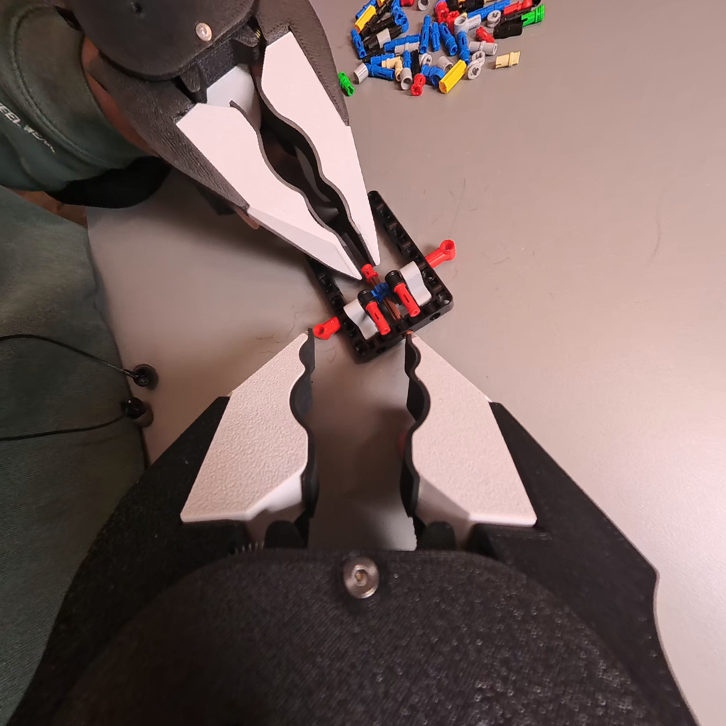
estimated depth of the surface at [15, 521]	14.5 cm
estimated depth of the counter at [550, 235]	15.1 cm
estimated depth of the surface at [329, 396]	17.1 cm
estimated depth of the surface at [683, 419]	12.1 cm
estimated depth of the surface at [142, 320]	23.1 cm
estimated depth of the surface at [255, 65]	14.1 cm
